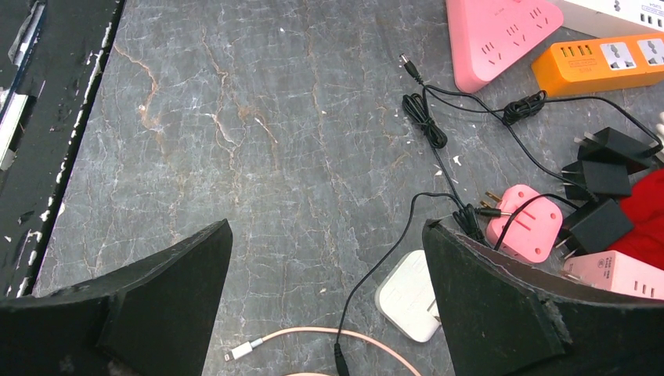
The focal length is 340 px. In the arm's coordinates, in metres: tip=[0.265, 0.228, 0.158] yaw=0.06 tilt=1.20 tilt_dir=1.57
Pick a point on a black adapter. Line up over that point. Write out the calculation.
Black adapter: at (600, 176)
Going straight down, the gripper lands at: (301, 261)
Error right in the image: about 0.285 m
Error up in the image: about 0.080 m
Image right, in the arm's axes = (cos(yaw), sin(yaw)) = (cos(0.06), sin(0.06)) = (0.998, 0.060)
Image up, in the arm's axes = (-sin(yaw), cos(yaw)) = (-0.060, 0.998)
Move = error right * image right + error up * image up = 0.285 * (0.998, 0.060) + 0.080 * (-0.060, 0.998) = (0.280, 0.097) m
New position = tip + move = (0.265, 0.228) + (0.280, 0.097) = (0.545, 0.325) m
Length of the move = sqrt(0.280^2 + 0.097^2) = 0.296 m
Lined up before the move (within 0.02 m)? 0.296 >= 0.02, so no
